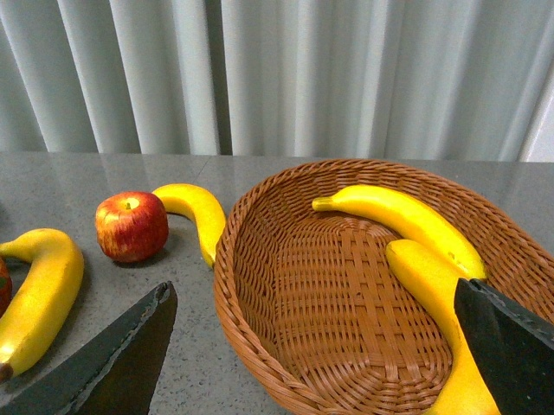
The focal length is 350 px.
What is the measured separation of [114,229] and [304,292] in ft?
0.62

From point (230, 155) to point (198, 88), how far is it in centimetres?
13.3

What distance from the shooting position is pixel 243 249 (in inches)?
11.85

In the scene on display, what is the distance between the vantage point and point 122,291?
0.32 meters

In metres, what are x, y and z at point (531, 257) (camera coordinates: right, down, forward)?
(0.201, 0.036, 0.270)

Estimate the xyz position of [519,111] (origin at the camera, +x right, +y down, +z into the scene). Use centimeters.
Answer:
(40.5, -16.7, 57.1)

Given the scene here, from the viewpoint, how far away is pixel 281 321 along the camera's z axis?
0.28 meters

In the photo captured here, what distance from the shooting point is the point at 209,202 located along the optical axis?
39.9 centimetres

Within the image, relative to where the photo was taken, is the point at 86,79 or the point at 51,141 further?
the point at 51,141

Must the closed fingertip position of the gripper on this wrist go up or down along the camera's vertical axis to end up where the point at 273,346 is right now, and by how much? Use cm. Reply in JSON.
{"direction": "down", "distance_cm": 7.6}

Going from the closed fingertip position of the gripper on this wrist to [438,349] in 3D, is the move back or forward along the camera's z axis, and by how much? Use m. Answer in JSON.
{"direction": "forward", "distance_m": 0.151}

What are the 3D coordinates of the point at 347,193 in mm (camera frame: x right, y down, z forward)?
(81, -22, 401)

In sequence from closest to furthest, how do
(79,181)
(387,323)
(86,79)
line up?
(387,323)
(79,181)
(86,79)

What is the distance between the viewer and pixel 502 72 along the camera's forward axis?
0.56 metres

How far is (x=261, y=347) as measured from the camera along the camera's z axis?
0.625ft

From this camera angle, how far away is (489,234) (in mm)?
319

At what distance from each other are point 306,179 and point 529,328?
33.8cm

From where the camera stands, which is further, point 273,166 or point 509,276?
point 273,166

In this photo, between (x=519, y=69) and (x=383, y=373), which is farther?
(x=519, y=69)

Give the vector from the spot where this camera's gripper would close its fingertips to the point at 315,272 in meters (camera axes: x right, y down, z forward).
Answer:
(0.028, 0.035, 0.226)

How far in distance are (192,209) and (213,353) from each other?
181 mm

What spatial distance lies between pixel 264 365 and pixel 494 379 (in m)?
0.12

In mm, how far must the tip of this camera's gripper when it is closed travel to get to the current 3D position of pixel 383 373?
177

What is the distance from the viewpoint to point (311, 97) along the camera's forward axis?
0.59 m

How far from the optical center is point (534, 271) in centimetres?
26.6

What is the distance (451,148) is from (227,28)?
1.456 ft

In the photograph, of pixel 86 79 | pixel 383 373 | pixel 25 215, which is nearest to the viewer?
pixel 383 373
